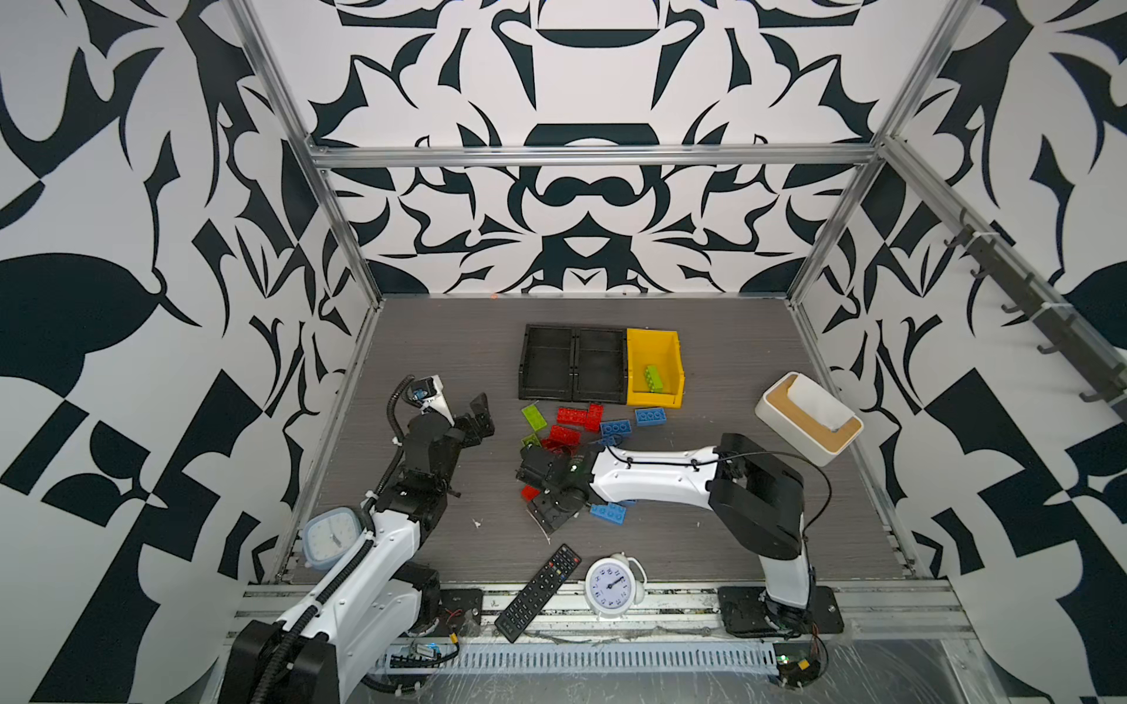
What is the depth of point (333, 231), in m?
1.079
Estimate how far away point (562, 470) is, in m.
0.686
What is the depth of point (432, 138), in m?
0.942
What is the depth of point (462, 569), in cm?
80.6
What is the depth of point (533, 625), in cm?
74.4
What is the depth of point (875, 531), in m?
0.862
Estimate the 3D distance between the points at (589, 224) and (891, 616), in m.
0.981
